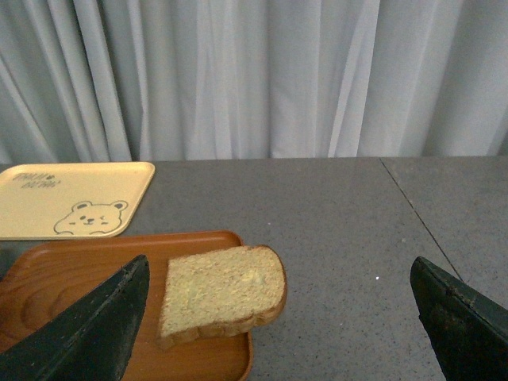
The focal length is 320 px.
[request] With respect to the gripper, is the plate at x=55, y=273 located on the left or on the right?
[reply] For the plate at x=55, y=273, it's left.
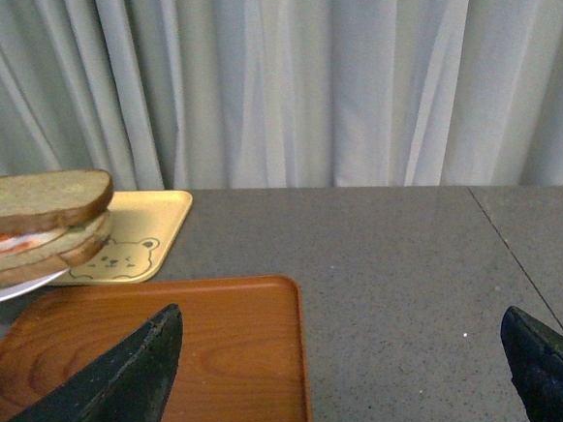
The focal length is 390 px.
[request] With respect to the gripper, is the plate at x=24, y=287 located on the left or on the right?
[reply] For the plate at x=24, y=287, it's left.
